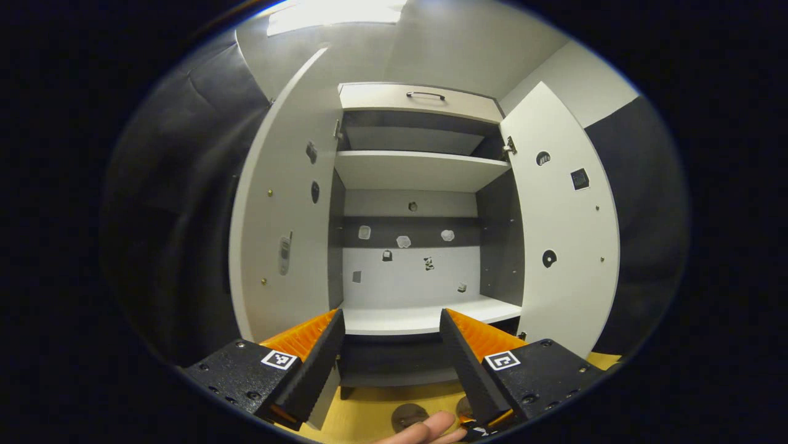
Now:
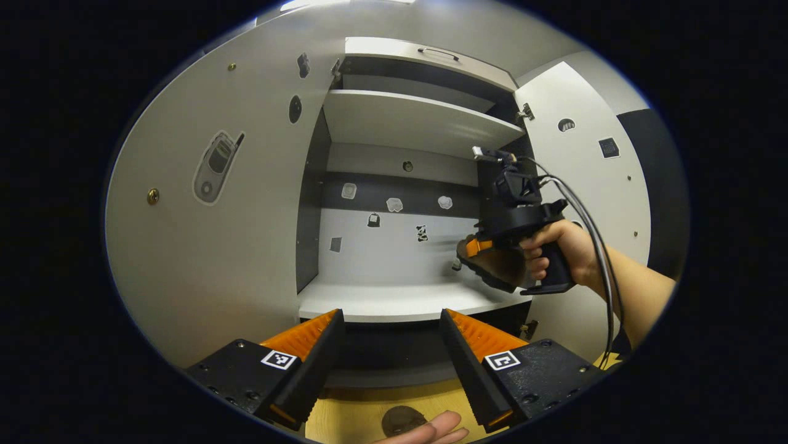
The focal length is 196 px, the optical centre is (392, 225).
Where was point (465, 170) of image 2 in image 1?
[464, 203]
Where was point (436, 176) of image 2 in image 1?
[438, 213]
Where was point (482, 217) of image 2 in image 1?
[482, 244]
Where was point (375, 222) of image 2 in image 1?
[388, 257]
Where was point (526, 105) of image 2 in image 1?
[509, 138]
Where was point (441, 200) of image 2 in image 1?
[443, 233]
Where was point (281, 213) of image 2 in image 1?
[317, 265]
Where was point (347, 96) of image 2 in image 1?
[352, 157]
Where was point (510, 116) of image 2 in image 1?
[497, 148]
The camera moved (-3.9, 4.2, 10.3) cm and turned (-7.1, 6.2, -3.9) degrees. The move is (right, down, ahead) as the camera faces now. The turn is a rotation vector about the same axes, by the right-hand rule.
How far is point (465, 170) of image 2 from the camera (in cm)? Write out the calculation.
Same point in image 1: (464, 203)
Lens distortion: too large to triangulate
Depth by eye ≈ 58.2 cm
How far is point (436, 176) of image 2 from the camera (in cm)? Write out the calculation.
Same point in image 1: (438, 213)
Lens distortion: too large to triangulate
Depth by eye ≈ 56.3 cm
